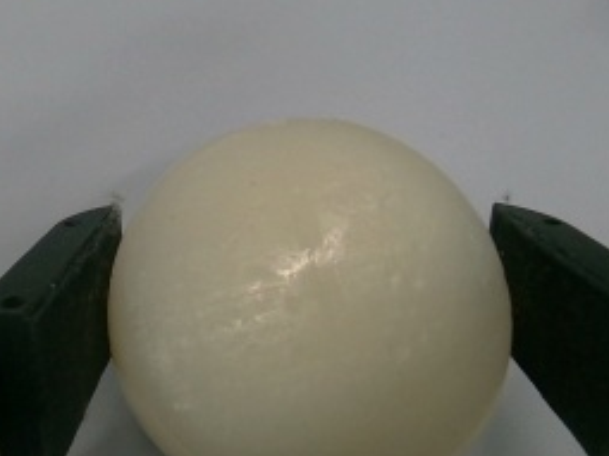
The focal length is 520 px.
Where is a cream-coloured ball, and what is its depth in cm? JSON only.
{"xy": [311, 306], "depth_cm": 6.9}
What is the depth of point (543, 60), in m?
0.15
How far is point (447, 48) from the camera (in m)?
0.15
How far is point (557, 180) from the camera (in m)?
0.13
